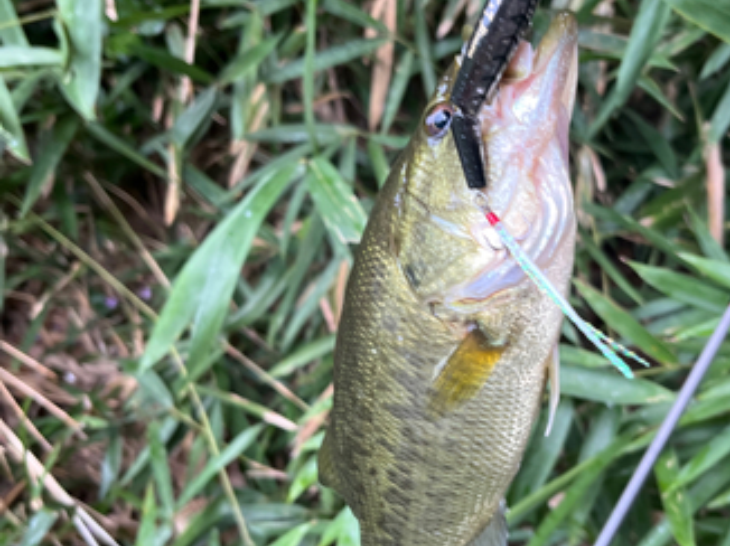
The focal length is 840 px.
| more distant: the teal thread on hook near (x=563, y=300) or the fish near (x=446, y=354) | the fish |
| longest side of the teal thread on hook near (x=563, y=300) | 3 inches |
